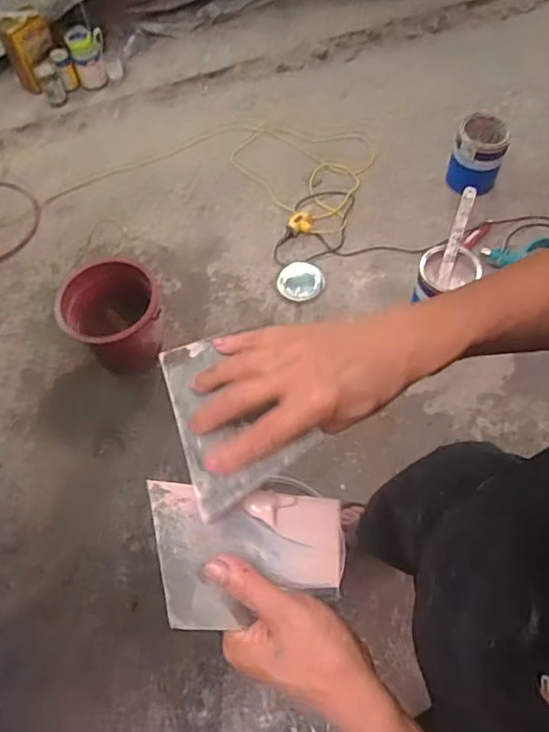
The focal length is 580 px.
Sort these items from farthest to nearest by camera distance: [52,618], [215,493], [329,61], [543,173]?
[329,61], [543,173], [52,618], [215,493]

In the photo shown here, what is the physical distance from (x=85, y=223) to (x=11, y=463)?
830mm

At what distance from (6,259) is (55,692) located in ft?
4.070

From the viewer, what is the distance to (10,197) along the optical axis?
1.969m

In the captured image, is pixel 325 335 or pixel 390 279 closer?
pixel 325 335

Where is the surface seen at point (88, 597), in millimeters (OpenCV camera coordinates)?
(-431, 535, 1349)

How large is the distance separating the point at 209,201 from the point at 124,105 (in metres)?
0.557

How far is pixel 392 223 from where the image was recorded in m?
1.968

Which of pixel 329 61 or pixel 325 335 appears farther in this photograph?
pixel 329 61

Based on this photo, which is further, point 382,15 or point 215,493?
point 382,15

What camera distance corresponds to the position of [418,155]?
2155mm

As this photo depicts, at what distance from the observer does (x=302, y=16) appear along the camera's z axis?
2.453 metres

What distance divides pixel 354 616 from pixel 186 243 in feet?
3.918

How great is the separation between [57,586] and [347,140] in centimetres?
173.7

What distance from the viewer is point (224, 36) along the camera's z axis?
240.0 centimetres

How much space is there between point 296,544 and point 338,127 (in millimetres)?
2029

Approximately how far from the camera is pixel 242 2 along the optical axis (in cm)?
247.9

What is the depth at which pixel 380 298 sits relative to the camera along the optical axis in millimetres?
1815

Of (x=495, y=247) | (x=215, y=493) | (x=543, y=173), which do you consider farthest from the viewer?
(x=543, y=173)

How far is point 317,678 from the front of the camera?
0.341 metres

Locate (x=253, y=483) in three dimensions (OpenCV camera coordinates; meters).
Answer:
(-0.014, 0.080, 0.397)

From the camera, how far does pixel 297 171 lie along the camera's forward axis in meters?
2.058

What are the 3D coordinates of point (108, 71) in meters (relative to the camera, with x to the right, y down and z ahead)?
(-0.617, -1.095, 2.172)
